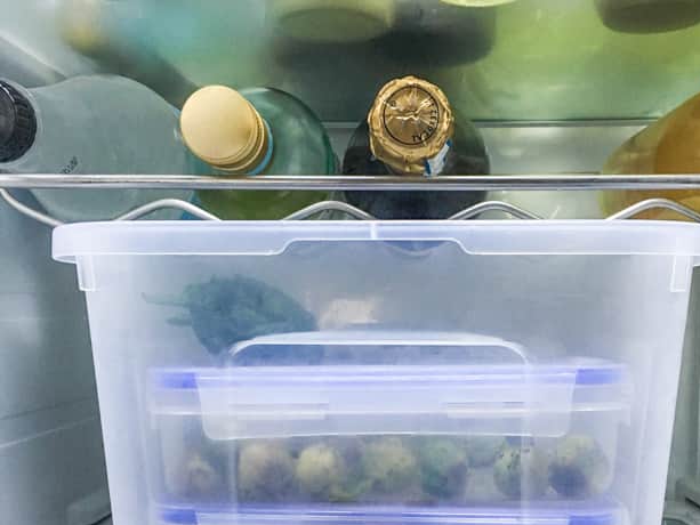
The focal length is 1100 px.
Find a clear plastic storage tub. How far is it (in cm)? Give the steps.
Location: (387, 436)
Opposite edges: (104, 431), (666, 436)
Apparent size = √((666 − 104)² + (436 − 431)²) = 562 px
Real size ≈ 25.4 cm
Depth = focal length × real size ÷ apparent size = 1100 × 25.4 ÷ 562 = 49.7 cm
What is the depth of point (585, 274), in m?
0.49
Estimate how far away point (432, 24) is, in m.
0.60
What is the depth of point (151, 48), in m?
0.63
